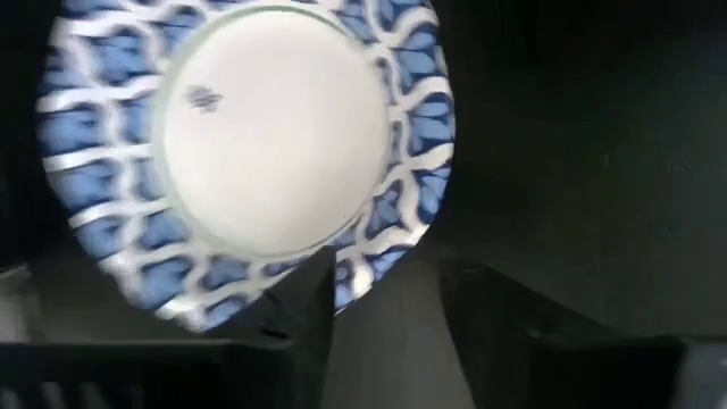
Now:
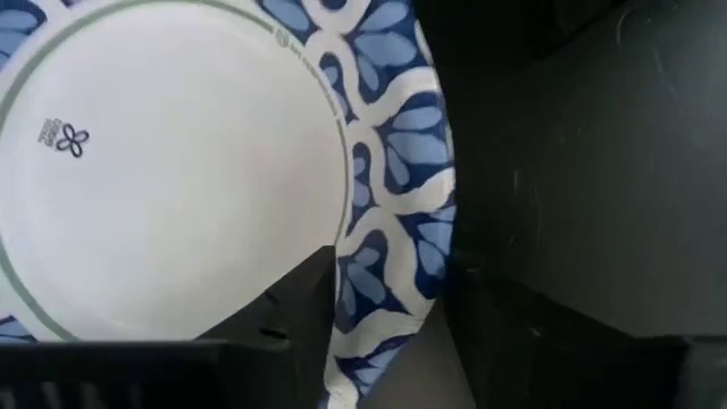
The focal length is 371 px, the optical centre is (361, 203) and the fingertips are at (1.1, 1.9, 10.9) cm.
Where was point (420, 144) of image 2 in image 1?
[432, 126]
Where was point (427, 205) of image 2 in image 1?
[430, 165]
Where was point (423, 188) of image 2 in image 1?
[429, 154]
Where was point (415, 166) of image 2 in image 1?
[426, 139]
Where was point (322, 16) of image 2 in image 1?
[379, 33]
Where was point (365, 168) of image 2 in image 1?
[398, 138]
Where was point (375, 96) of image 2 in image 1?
[408, 91]
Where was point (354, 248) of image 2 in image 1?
[383, 191]
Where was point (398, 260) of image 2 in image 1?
[408, 197]
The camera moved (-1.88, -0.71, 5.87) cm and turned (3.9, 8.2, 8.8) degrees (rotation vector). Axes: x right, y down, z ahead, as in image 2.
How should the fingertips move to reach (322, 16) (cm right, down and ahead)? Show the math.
Same point in image 1: (379, 33)
Lens distortion: small
Without the rotation = (379, 33) rotated by (-3.9, -8.2, -8.8) degrees = (302, 65)
Disparity in y = 65 − 16 = 49 px
Pixels from centre = 65 − 203 = -138 px
Depth = (focal length × move down − pixels from centre × move ahead) ÷ disparity = (371 × (-0.71) − (-138) × 5.87) ÷ 49 = (-263.41 − (-810.06)) ÷ 49 = 546.65 ÷ 49 = 11.2 cm
Right of the camera = (x − centre x) × depth ÷ focal length = (322 − 361) × 11.2 ÷ 371 = -1.2 cm
Down from the camera = (y − centre y) × depth ÷ focal length = (16 − 203) × 11.2 ÷ 371 = -5.6 cm
From the fingertips = (right, down, depth) − fingertips = (-1.2, -5.6, 11.2) − (1.1, 1.9, 10.9) = (-2.3, -7.5, 0.3) cm
Would closing now pinch that exact spot? no
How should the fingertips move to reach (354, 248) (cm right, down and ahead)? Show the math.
Same point in image 1: (383, 191)
Lens distortion: small
Without the rotation = (383, 191) rotated by (-3.9, -8.2, -8.8) degrees = (330, 217)
Disparity in y = 217 − 248 = -31 px
Pixels from centre = 217 − 203 = 14 px
Depth = (focal length × move down − pixels from centre × move ahead) ÷ disparity = (371 × (-0.71) − 14 × 5.87) ÷ (-31) = (-263.41 − 82.18) ÷ (-31) = -345.59 ÷ (-31) = 11.1 cm
Right of the camera = (x − centre x) × depth ÷ focal length = (354 − 361) × 11.1 ÷ 371 = -0.2 cm
Down from the camera = (y − centre y) × depth ÷ focal length = (248 − 203) × 11.1 ÷ 371 = 1.3 cm
From the fingertips = (right, down, depth) − fingertips = (-0.2, 1.3, 11.1) − (1.1, 1.9, 10.9) = (-1.3, -0.6, 0.2) cm
Would closing now pinch that exact spot? yes
